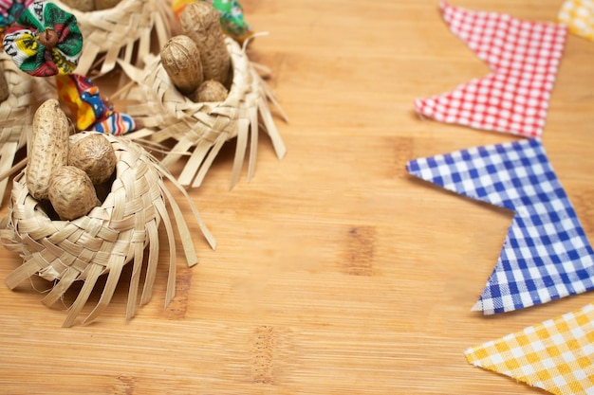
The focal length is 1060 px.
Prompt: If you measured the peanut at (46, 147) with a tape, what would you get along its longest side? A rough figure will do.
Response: 0.04 m

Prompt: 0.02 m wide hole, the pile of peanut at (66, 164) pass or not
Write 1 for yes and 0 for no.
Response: 0

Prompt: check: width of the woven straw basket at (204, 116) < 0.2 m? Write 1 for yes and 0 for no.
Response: 1

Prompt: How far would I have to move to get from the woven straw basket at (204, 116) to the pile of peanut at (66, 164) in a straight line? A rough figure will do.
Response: 0.06 m

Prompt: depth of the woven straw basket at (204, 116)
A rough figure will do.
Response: 0.44 m

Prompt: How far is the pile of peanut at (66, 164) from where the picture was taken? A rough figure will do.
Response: 0.41 m

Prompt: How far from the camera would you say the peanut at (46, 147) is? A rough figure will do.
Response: 0.40 m

